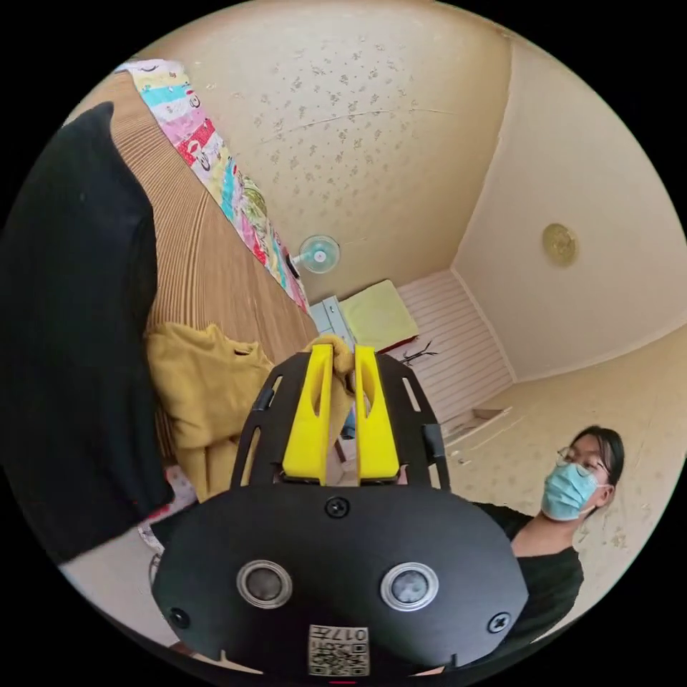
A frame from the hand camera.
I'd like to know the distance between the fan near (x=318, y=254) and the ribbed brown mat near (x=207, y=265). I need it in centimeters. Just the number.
145.0

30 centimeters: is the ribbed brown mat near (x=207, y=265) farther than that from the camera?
yes

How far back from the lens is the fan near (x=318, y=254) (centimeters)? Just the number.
176.7

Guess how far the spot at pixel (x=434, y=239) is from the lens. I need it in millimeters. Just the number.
2550

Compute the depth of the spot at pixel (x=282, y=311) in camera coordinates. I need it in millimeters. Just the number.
1091

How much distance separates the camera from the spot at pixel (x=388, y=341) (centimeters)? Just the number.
291.6

